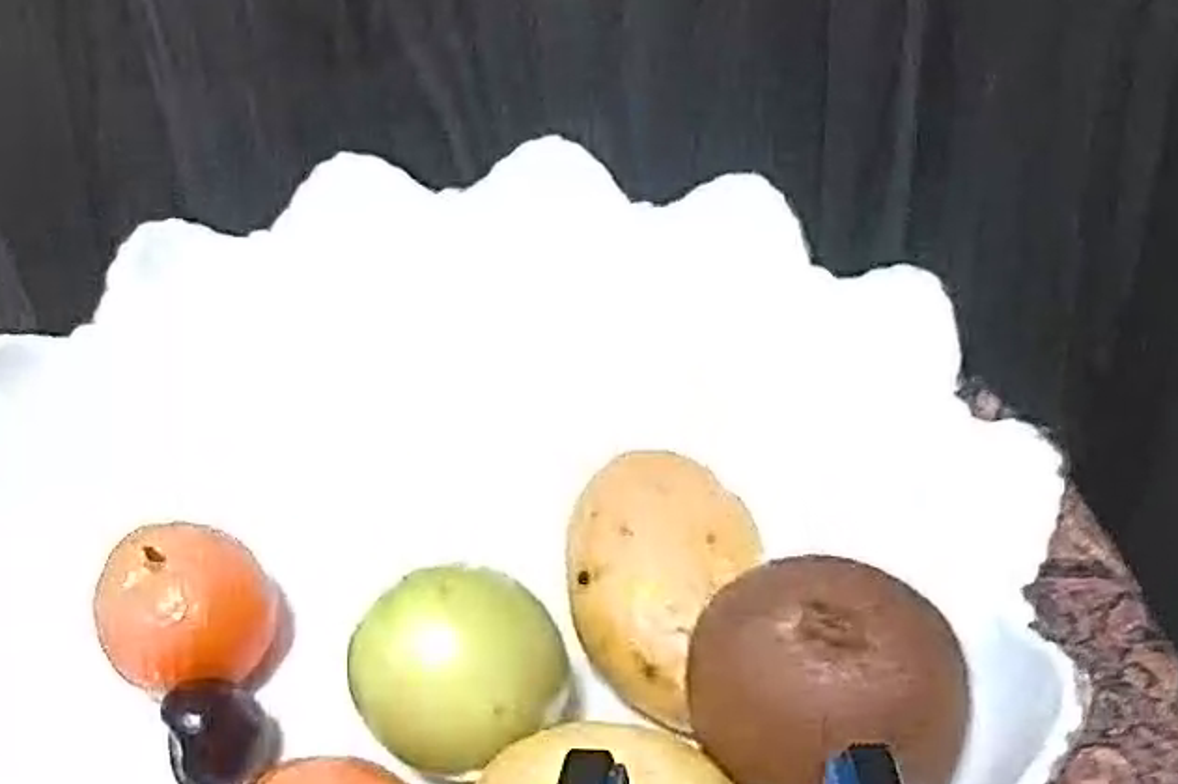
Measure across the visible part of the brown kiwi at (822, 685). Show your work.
Real span ≈ 4.9 cm
Edges: (690, 697), (965, 673)
Apparent span = √((965 - 690)² + (697 - 673)²) = 276 px
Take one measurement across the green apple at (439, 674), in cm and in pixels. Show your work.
Real span ≈ 4.6 cm
Edges: (366, 722), (544, 606)
Apparent span = √((544 - 366)² + (722 - 606)²) = 212 px
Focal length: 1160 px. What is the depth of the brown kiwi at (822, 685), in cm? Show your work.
Distance = focal length · real span / apparent span = 1160 · 4.9 / 276 = 20.6 cm
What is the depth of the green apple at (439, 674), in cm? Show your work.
Distance = focal length · real span / apparent span = 1160 · 4.6 / 212 = 25.2 cm
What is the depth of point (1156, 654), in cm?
28.4
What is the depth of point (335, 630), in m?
0.28
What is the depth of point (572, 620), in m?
0.26
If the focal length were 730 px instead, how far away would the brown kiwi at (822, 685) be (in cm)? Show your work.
Distance = focal length · real span / apparent span = 730 · 4.9 / 276 = 13.0 cm
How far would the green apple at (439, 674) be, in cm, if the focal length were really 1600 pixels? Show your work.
Distance = focal length · real span / apparent span = 1600 · 4.6 / 212 = 34.7 cm
